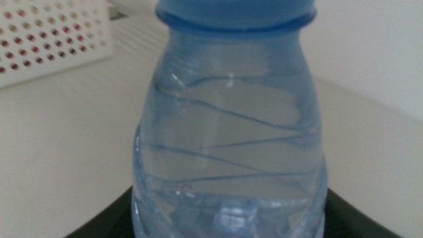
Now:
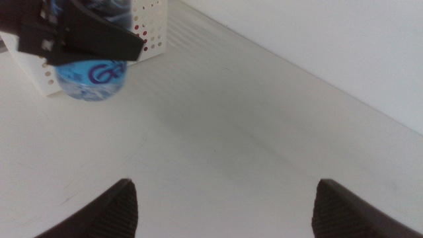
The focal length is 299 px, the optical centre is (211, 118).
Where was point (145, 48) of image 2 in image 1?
[85, 51]
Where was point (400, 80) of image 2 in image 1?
[421, 65]
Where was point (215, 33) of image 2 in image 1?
hidden
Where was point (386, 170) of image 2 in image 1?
[413, 194]
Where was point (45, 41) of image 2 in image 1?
moved
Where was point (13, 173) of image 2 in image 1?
out of view
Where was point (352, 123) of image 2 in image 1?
[354, 130]
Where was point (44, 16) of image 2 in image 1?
moved
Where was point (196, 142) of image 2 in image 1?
[112, 155]
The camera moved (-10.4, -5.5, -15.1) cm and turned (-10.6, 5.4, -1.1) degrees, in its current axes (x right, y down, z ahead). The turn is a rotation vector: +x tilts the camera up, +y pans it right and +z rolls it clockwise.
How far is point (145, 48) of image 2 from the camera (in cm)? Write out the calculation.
Same point in image 1: (85, 51)
Lens distortion: small
With the camera's turn undone = (85, 51) rotated by (10.6, -5.4, 1.1) degrees = (43, -18)
Shift in x = 43 - 145 = -102 px
Pixels from centre = 43 - 211 = -168 px
Depth = (focal length * move right - pixels from centre * move ahead) / shift = (299 * (-10.4) - (-168) * (-15.1)) / (-102) = (-3109.6 - 2536.8) / (-102) = -5646.4 / (-102) = 55.4 cm
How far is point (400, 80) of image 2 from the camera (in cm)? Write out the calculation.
Same point in image 1: (421, 65)
Lens distortion: small
With the camera's turn undone = (421, 65) rotated by (10.6, -5.4, 1.1) degrees = (392, 14)
Shift in y = 14 - 80 = -66 px
Pixels from centre = 14 - 118 = -104 px
Depth = (focal length * move down - pixels from centre * move ahead) / shift = (299 * (-5.5) - (-104) * (-15.1)) / (-66) = (-1644.5 - 1570.4) / (-66) = -3214.9 / (-66) = 48.7 cm
